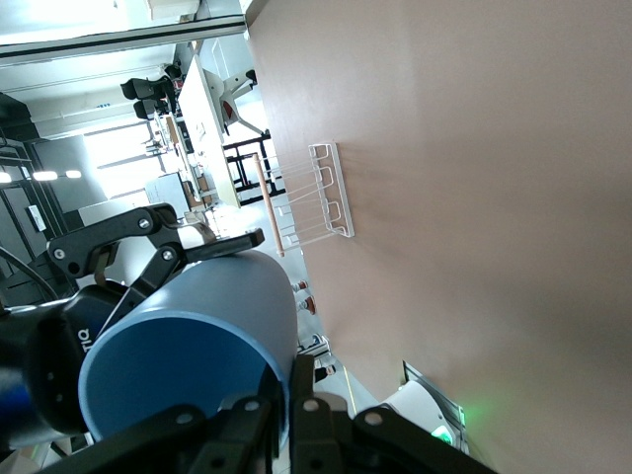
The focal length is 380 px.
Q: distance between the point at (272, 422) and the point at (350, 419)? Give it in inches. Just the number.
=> 1.0
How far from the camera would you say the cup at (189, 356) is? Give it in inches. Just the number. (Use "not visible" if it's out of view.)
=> 7.4
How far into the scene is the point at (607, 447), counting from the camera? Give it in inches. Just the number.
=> 18.5
